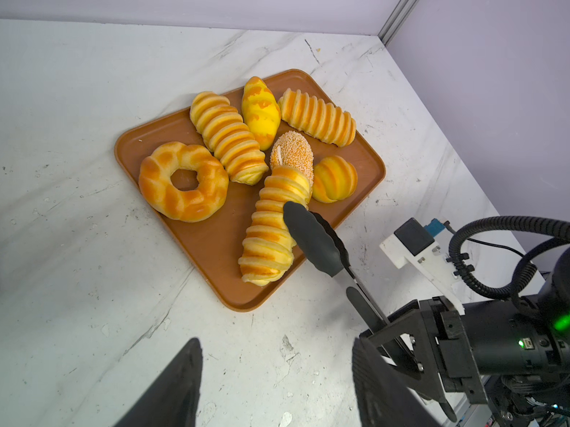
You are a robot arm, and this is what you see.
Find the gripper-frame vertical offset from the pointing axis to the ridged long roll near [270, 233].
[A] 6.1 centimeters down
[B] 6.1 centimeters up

[A]

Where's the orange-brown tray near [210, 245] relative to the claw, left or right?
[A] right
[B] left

[B]

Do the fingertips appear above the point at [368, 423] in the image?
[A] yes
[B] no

[A]

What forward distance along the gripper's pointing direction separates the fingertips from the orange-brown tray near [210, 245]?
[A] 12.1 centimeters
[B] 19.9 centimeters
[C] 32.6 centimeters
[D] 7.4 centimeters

[B]

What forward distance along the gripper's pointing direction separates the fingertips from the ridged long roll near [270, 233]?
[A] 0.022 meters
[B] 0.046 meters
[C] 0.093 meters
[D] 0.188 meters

[D]

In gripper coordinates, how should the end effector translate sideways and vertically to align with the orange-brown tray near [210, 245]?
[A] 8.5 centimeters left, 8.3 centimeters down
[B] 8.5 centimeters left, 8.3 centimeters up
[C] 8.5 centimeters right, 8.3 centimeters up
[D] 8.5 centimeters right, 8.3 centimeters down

[A]

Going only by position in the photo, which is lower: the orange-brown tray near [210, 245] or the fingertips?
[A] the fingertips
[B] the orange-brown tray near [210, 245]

[A]

